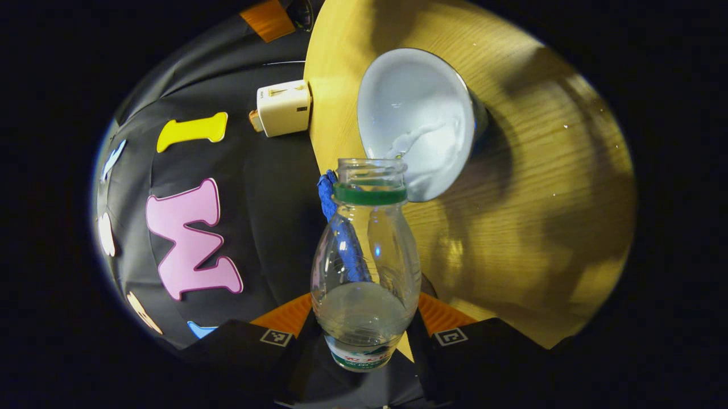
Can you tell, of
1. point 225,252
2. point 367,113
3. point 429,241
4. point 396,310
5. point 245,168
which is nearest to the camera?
point 396,310

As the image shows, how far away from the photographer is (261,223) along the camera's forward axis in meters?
0.427

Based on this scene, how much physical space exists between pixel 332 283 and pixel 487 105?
5.80 inches

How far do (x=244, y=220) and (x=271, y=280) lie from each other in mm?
191

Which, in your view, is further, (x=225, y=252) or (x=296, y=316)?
(x=225, y=252)

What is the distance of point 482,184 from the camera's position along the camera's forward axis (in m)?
0.109

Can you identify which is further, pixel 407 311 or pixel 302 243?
pixel 302 243

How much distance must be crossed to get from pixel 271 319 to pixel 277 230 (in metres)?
0.410

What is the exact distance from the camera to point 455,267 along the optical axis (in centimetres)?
15.6

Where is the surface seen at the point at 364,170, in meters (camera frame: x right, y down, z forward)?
(-0.001, -0.019, 0.077)

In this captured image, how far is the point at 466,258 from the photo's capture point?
14.1cm

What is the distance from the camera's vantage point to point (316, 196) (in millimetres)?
531

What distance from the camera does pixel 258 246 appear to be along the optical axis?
1.325 feet

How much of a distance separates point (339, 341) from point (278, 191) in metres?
0.485

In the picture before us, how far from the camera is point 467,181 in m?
0.121

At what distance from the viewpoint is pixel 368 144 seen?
0.118 meters

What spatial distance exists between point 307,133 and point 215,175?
1.148ft

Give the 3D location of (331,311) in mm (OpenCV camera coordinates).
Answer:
(-19, 61, 80)

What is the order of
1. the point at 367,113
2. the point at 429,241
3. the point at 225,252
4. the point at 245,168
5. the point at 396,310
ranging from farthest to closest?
the point at 245,168, the point at 225,252, the point at 429,241, the point at 367,113, the point at 396,310

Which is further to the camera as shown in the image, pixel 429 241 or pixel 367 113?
pixel 429 241

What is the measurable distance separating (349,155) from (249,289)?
1.429 feet

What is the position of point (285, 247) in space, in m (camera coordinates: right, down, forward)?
(-0.216, 0.118, 0.438)

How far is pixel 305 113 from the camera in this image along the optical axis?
0.437 metres
